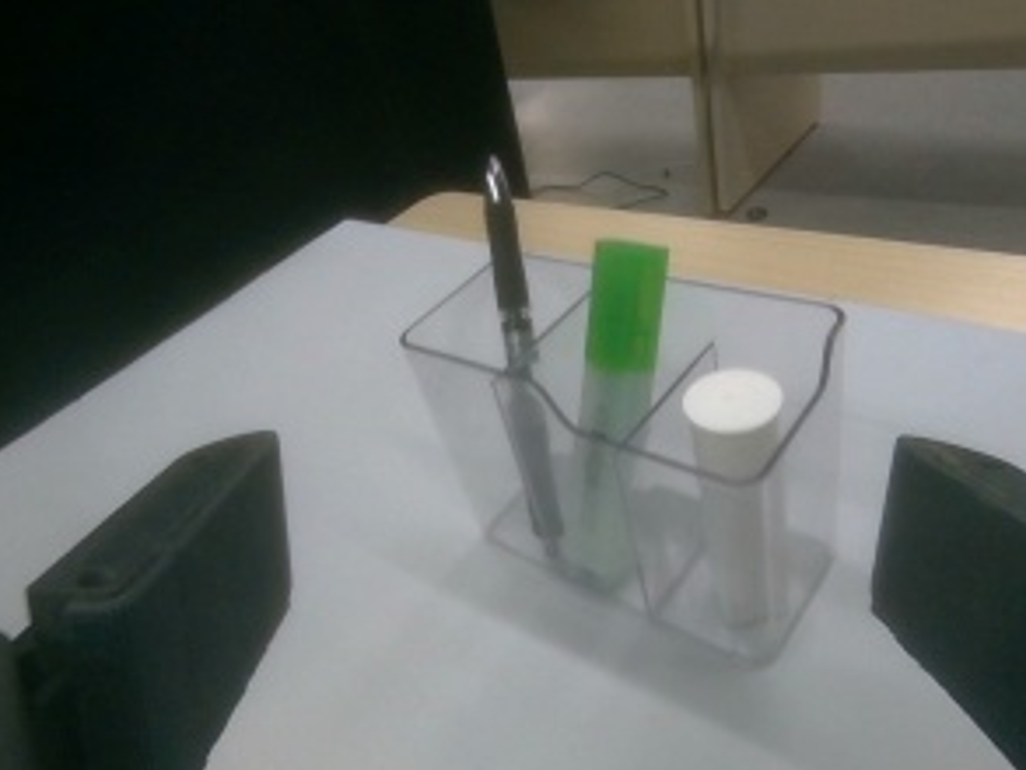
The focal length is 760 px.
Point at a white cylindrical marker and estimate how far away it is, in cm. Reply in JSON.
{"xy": [737, 397], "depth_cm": 21.0}
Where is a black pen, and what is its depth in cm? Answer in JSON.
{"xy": [509, 271], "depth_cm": 27.4}
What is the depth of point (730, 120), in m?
1.772
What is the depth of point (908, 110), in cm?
208.2
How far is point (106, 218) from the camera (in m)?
0.815
